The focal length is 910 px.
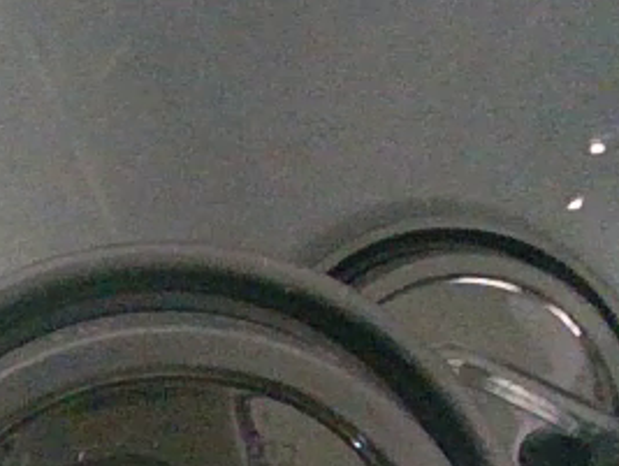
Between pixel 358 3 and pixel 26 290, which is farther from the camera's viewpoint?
pixel 358 3

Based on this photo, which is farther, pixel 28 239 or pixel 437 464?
pixel 28 239

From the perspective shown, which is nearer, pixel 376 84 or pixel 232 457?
pixel 232 457

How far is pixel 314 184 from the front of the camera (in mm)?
216

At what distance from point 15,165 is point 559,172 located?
0.415 ft

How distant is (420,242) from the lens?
20.7 cm

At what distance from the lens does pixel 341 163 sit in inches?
8.53

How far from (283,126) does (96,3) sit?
5.4 centimetres

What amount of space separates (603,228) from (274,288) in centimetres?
13.6

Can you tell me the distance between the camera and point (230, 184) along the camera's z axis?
0.21 m

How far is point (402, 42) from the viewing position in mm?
221

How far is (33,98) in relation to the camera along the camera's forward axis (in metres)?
0.21

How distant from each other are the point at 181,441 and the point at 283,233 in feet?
0.40

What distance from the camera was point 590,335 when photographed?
20.4 cm

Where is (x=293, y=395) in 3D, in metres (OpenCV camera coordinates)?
(-0.002, 0.017, 0.094)

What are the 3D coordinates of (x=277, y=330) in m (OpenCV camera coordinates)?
(-0.004, 0.011, 0.103)

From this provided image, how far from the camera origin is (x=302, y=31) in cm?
21.9

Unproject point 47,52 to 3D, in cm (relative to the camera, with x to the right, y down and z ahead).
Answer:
(-6.2, -4.3, 21.1)

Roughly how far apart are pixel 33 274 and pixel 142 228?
0.361 feet

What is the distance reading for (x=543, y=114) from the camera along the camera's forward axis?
223 millimetres
